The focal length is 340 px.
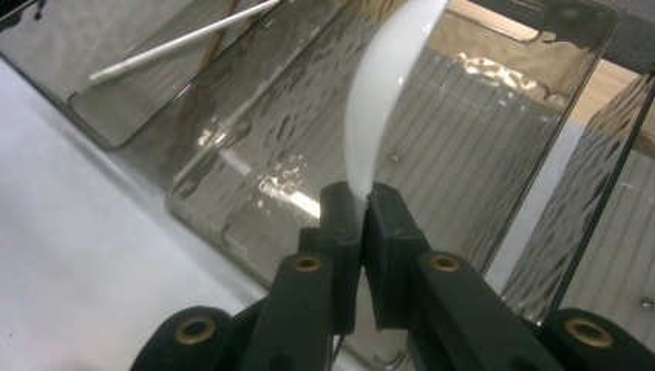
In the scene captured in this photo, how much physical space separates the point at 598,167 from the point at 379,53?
176 mm

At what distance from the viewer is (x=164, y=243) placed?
0.816 ft

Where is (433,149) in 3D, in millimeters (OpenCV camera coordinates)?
(83, -29, 263)

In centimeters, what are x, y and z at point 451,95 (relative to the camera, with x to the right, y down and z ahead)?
(10.5, -7.6, 28.1)

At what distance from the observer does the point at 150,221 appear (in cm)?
25.6

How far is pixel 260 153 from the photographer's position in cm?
27.1

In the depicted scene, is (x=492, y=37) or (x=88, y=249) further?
(x=492, y=37)

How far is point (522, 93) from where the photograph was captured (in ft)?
0.909

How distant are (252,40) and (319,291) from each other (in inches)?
8.37

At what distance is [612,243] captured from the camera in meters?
0.229

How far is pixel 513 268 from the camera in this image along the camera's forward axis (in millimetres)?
228

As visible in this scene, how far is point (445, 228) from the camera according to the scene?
238 mm

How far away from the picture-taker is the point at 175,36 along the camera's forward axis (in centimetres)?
32.5

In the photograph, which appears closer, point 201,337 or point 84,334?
point 201,337

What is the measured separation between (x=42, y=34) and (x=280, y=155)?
0.204m

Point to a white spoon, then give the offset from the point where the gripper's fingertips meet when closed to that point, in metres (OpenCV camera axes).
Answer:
(386,93), offset (0.008, -0.032, -0.020)

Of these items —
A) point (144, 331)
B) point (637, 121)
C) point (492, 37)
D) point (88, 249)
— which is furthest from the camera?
point (492, 37)

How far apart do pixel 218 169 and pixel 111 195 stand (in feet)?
0.287
